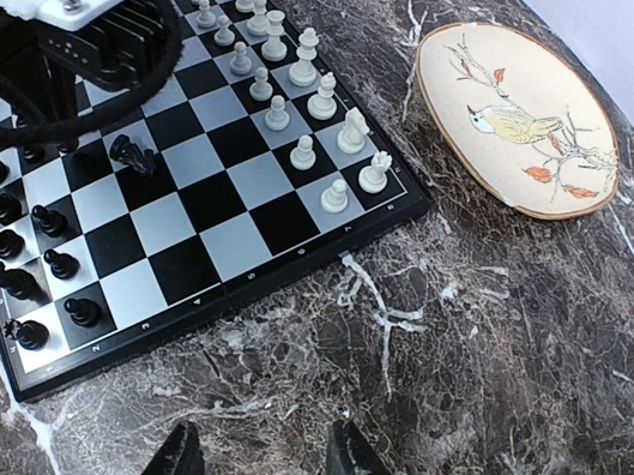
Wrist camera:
In the wrist view, how should the gripper be shifted to sit in line with the round beige plate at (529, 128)? Answer: Right 21.6 centimeters, up 4.1 centimeters
which way to nudge the arm for the chessboard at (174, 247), left or right Answer: Left
how far do the fingers have to go forward to get to the round beige plate Answer: ~22.9 centimeters
